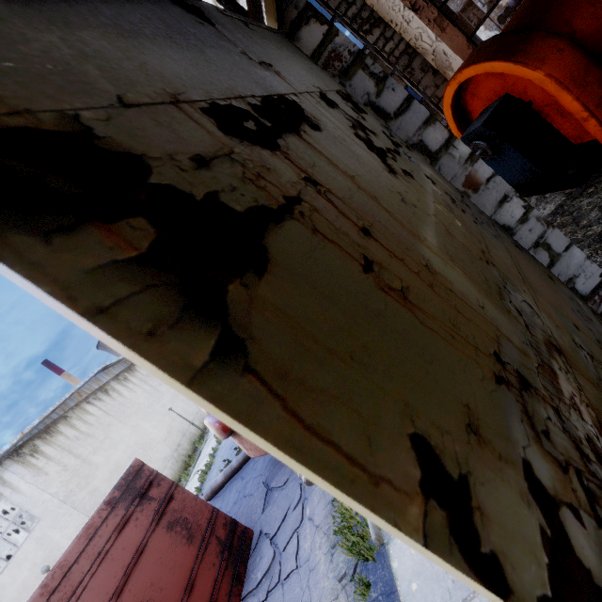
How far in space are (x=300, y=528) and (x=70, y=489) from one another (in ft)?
50.0

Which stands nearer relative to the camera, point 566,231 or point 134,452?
point 566,231

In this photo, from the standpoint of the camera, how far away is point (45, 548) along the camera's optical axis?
1446 centimetres

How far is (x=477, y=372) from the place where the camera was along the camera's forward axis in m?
0.76

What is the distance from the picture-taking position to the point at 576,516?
2.03 ft

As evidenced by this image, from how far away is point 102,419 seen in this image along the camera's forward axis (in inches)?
736

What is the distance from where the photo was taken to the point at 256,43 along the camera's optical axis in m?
1.62

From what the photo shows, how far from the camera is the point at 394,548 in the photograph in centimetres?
365

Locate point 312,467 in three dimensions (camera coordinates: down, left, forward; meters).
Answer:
(0.20, -0.01, 0.37)

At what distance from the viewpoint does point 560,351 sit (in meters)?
1.30

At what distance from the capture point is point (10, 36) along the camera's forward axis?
0.54 meters

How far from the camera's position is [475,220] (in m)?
2.12

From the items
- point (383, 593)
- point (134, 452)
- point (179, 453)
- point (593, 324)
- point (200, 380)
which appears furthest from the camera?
point (179, 453)

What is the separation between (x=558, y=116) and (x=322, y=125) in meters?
5.50

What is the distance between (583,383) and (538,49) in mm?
5045

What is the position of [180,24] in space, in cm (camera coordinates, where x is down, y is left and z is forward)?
(-101, 44, 110)

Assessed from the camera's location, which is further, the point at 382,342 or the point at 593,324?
the point at 593,324

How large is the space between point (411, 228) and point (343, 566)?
481 cm

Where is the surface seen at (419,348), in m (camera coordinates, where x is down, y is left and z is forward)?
(0.11, -0.27, 0.67)

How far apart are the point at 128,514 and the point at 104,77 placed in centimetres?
701

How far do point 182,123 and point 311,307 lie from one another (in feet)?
1.72

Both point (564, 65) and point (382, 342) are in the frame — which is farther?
point (564, 65)

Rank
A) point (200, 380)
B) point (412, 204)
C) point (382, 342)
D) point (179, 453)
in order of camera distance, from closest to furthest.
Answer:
1. point (200, 380)
2. point (382, 342)
3. point (412, 204)
4. point (179, 453)
